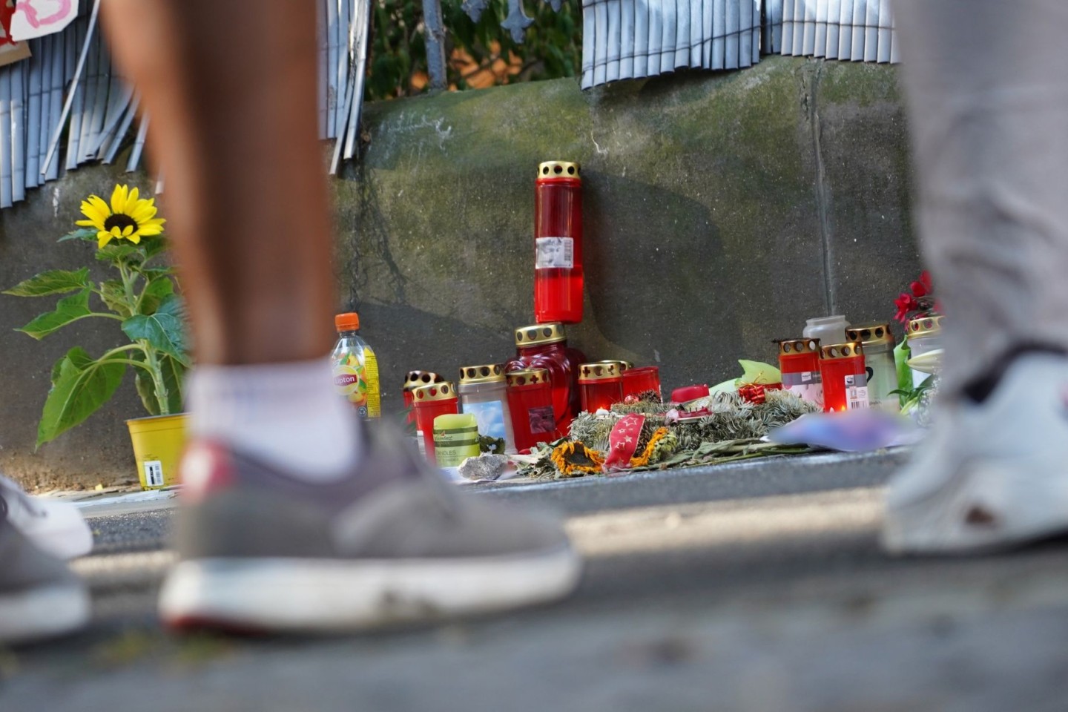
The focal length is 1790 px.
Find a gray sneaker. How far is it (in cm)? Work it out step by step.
Pixel: (351, 546)
Opposite edges: (179, 542), (579, 558)
Size in the image = √((579 − 179)² + (558 − 542)²) = 400 px
True size ≈ 28.8 cm
Distance = focal length × true size ÷ size in the image = 1790 × 28.8 ÷ 400 = 128.9 cm
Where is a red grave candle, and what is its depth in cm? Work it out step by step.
Pixel: (558, 242)
Opposite edges: (558, 162), (558, 320)
Size in the image = 320 − 162 = 158 px
True size ≈ 25.0 cm
Distance = focal length × true size ÷ size in the image = 1790 × 25.0 ÷ 158 = 283.2 cm
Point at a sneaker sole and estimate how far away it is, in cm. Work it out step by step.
Pixel: (358, 589)
Opposite edges: (159, 602), (575, 580)
Size in the image = √((575 − 159)² + (602 − 580)²) = 417 px
True size ≈ 29.8 cm
Distance = focal length × true size ÷ size in the image = 1790 × 29.8 ÷ 417 = 127.9 cm
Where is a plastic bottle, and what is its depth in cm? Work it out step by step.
Pixel: (356, 367)
Opposite edges: (342, 314), (368, 417)
Size in the image = √((368 − 342)² + (417 − 314)²) = 106 px
True size ≈ 16.4 cm
Distance = focal length × true size ÷ size in the image = 1790 × 16.4 ÷ 106 = 276.9 cm
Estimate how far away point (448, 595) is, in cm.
128.8
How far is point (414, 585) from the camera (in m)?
1.283
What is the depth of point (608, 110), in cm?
289.7
